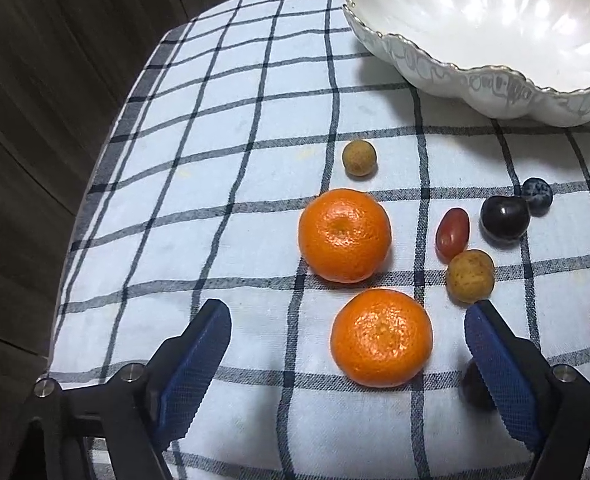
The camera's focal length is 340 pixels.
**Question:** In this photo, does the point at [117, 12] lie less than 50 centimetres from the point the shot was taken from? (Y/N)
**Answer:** N

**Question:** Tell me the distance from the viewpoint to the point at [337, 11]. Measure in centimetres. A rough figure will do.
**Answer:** 32

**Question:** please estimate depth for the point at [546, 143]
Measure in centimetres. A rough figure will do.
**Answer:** 19

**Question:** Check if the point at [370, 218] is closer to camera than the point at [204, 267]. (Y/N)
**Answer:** Y

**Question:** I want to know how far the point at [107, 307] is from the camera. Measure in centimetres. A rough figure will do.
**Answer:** 21

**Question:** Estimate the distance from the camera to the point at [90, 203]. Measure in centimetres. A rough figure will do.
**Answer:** 25

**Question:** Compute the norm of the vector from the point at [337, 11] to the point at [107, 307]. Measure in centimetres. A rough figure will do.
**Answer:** 37

